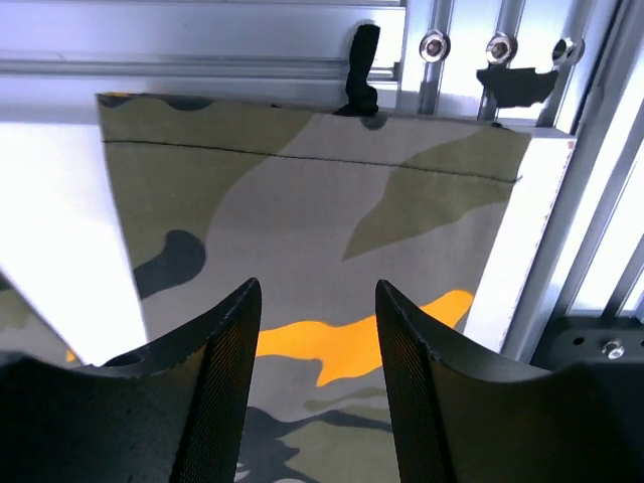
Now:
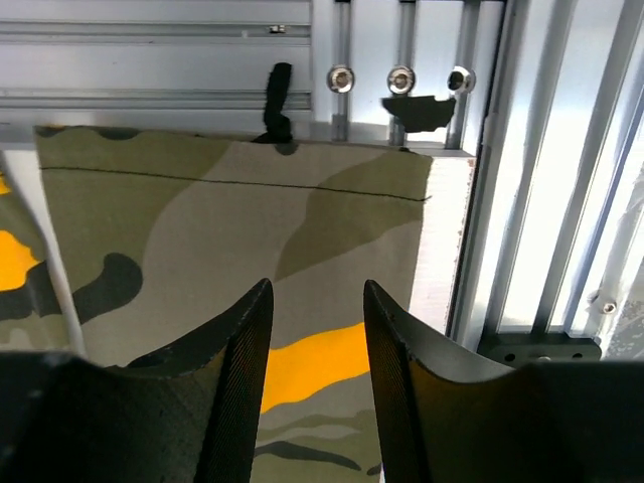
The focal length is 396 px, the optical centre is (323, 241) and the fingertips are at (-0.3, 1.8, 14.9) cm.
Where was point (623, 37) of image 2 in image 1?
out of view
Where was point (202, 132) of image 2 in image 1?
[278, 102]
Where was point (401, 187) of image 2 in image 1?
[493, 167]
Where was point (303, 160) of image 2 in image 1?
[389, 136]
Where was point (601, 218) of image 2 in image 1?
out of view
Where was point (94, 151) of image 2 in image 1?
[162, 123]
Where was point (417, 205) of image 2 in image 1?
[506, 187]
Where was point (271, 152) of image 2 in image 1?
[356, 126]
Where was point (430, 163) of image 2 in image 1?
[527, 142]
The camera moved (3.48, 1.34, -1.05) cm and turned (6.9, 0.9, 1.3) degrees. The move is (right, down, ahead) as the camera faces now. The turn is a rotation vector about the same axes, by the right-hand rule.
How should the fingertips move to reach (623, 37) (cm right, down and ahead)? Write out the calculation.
In image 1: out of view, so can't triangulate
Depth: about 17.0 cm
Right of the camera = (x - centre x) * depth / focal length = (623 - 323) * 17.0 / 396 = 12.9 cm
Down from the camera = (y - centre y) * depth / focal length = (37 - 241) * 17.0 / 396 = -8.8 cm
Offset = (right, down, depth) - fingertips = (12.9, -8.8, 17.0) - (-0.3, 1.8, 14.9) = (13.2, -10.6, 2.1) cm
Would the fingertips close on that exact spot? no
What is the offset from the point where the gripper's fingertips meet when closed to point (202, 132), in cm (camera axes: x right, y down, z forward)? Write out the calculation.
In image 1: (278, 102)
Lens distortion: small
Corrected for the turn = (278, 102) rotated by (-6.9, -0.9, -1.3) degrees = (271, 154)
Parallax in x = 271 - 202 = 69 px
Pixels from centre = 271 - 323 = -52 px
Depth = (focal length * move right - pixels from centre * move ahead) / parallax = (396 * 3.48 - (-52) * (-1.05)) / 69 = (1378.08 - 54.6) / 69 = 1323.48 / 69 = 19.2 cm
Right of the camera = (x - centre x) * depth / focal length = (202 - 323) * 19.2 / 396 = -5.9 cm
Down from the camera = (y - centre y) * depth / focal length = (132 - 241) * 19.2 / 396 = -5.3 cm
Offset = (right, down, depth) - fingertips = (-5.9, -5.3, 19.2) - (-0.3, 1.8, 14.9) = (-5.6, -7.1, 4.3) cm
Would the fingertips close on that exact spot? no
